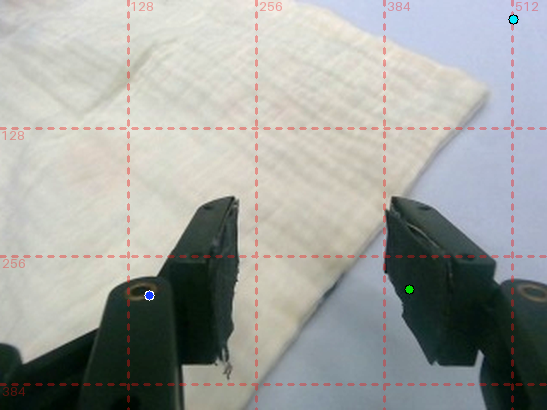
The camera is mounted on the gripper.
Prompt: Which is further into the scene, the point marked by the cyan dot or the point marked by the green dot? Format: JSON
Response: {"estimate": "point marked by the cyan dot"}

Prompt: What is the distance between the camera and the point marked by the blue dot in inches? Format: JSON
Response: {"estimate_in": 2.6}

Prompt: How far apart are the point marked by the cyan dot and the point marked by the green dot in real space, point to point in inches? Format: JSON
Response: {"estimate_in": 7.4}

